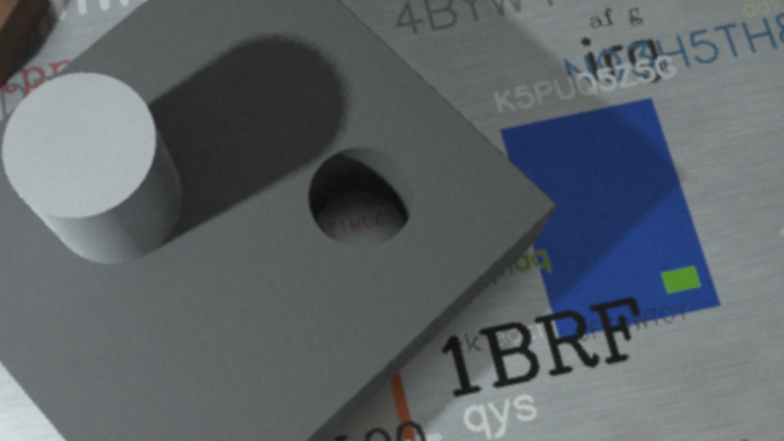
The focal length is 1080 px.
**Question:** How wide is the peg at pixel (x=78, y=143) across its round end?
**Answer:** About 4.6 cm

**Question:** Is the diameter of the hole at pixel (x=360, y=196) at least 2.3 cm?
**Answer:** Yes

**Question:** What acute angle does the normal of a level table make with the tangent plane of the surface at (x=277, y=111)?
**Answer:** About 90 deg

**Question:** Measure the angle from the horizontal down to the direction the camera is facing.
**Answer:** About 73 deg

